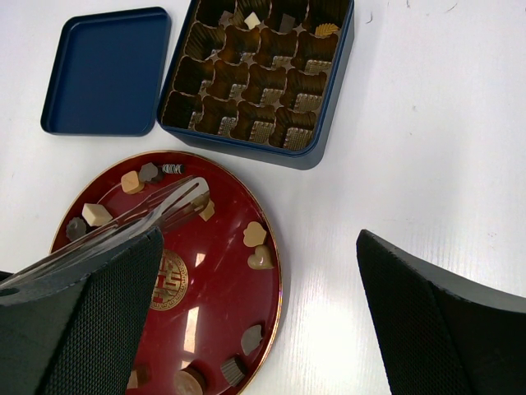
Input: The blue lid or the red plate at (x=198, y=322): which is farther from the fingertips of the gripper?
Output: blue lid
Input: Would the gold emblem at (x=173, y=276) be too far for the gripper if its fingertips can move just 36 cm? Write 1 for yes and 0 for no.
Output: 0
